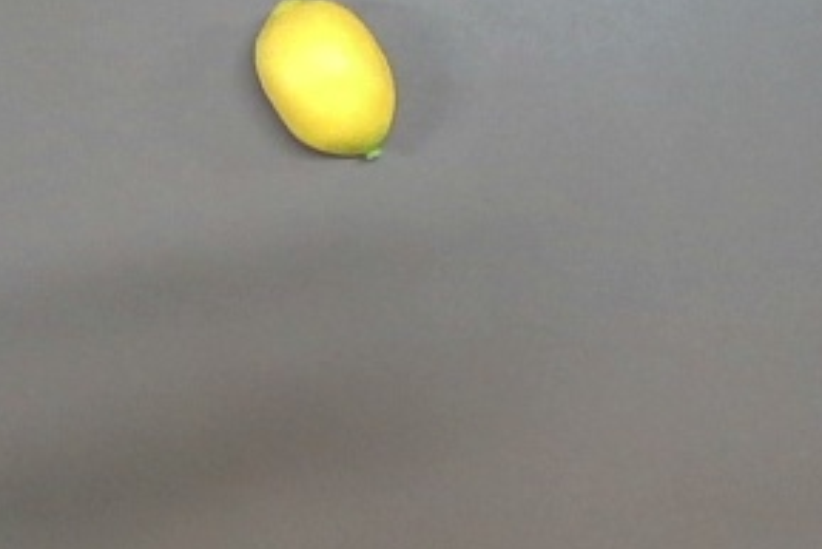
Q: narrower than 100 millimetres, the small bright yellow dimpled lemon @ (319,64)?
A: yes
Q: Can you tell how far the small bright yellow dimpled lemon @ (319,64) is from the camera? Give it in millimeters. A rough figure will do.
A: 550 millimetres
